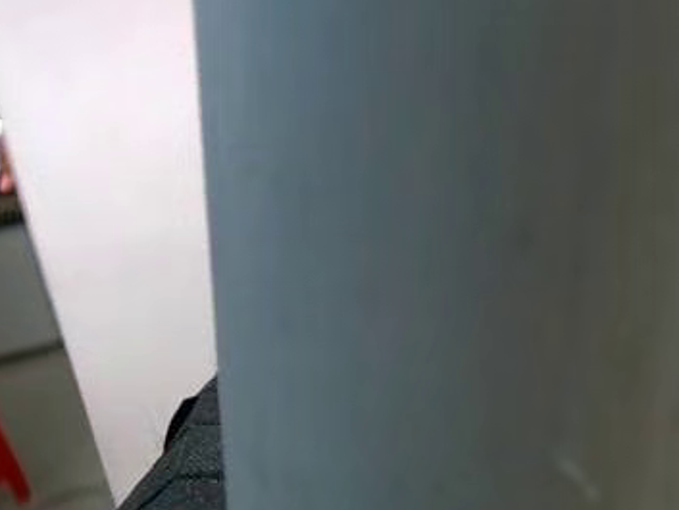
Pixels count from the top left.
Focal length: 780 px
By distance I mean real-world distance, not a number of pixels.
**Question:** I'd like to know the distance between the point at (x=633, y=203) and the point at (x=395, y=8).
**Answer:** approximately 1.9 cm

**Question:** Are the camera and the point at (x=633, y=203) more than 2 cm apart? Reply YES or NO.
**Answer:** YES

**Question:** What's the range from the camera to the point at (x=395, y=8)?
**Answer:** approximately 4.7 cm

